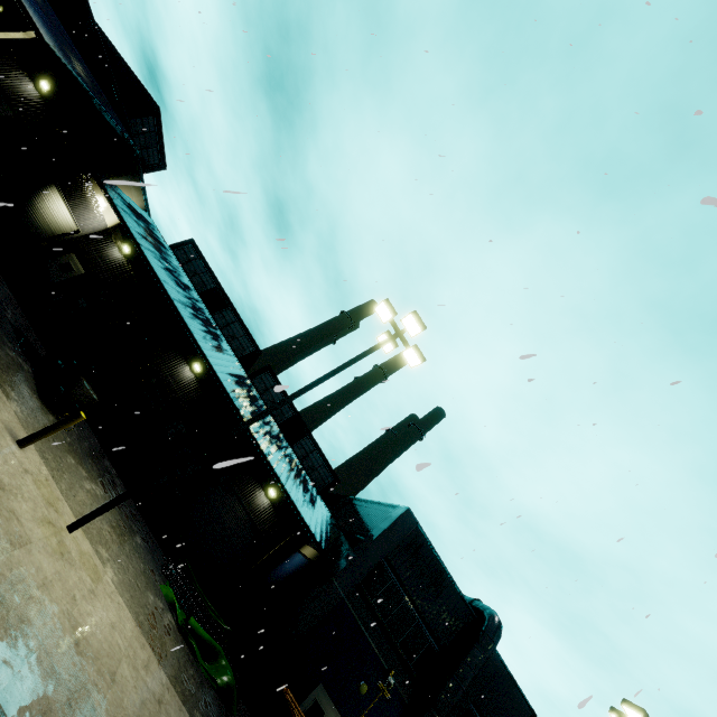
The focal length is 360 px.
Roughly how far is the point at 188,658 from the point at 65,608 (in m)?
6.99

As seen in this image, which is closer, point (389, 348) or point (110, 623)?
point (110, 623)

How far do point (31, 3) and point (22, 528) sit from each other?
2157 cm

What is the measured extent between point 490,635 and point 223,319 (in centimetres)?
2621

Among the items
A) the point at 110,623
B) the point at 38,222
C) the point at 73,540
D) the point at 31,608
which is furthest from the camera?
the point at 38,222

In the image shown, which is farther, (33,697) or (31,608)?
(31,608)

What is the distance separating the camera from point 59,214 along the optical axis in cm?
2105

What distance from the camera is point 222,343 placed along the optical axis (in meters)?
23.5

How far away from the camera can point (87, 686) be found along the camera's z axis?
5160mm

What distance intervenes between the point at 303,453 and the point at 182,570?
522 inches

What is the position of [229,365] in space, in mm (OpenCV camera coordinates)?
(-7817, 440, 21656)

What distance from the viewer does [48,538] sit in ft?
21.2

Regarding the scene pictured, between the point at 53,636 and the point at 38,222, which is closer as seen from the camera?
the point at 53,636

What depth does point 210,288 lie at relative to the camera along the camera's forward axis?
93.5 feet

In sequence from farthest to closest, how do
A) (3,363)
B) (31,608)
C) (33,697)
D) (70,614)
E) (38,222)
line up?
(38,222)
(3,363)
(70,614)
(31,608)
(33,697)

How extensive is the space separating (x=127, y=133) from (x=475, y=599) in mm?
32130

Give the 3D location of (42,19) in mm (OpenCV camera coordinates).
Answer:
(-13401, -14350, 15180)

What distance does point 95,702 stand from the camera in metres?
5.11

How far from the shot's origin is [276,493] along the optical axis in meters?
23.4

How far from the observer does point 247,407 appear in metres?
20.0

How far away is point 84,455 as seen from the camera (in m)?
12.3

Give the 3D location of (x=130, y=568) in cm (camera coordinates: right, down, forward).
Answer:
(-651, 600, 1024)

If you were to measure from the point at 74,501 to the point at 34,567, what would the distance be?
4185 millimetres
